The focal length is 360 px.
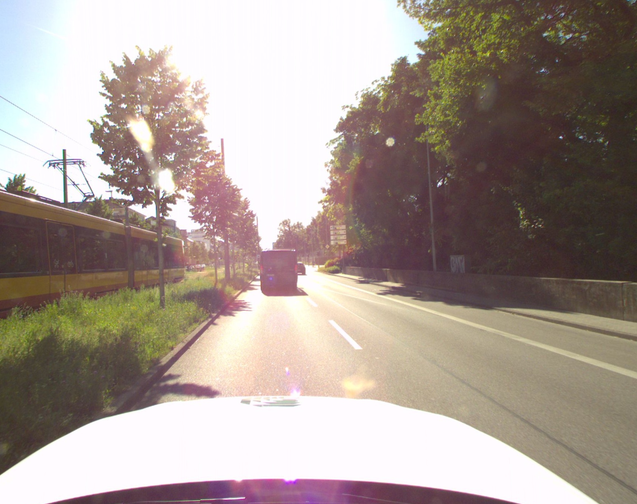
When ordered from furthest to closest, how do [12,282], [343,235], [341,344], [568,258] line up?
[343,235]
[568,258]
[12,282]
[341,344]

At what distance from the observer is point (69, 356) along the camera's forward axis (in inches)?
189

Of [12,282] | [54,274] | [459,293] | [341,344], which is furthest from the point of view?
[459,293]

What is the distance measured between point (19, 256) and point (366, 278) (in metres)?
22.4

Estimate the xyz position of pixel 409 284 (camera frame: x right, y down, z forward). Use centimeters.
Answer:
(474, 173, 2060)

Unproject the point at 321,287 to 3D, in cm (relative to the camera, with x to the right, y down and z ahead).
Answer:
(1, 199, 2107)

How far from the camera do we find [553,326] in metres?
8.62

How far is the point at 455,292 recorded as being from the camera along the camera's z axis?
15.8 metres

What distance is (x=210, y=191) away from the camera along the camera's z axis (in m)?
18.6

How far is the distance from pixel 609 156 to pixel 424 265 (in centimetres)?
1241

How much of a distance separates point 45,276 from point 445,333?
10.3 meters

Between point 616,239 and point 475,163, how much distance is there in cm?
619

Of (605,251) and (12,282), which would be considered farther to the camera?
(605,251)

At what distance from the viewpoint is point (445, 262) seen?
825 inches

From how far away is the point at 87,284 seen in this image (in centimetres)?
1149

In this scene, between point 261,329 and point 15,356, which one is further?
point 261,329

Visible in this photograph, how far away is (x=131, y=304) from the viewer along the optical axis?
10.1 metres

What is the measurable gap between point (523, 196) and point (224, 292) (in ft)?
37.4

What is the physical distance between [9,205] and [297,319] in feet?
25.4

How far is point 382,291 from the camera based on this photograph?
60.9 feet

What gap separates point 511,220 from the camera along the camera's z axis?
1363 centimetres

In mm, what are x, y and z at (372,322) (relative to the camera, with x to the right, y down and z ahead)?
(1226, 1684, 9080)

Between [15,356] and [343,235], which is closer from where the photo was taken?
[15,356]
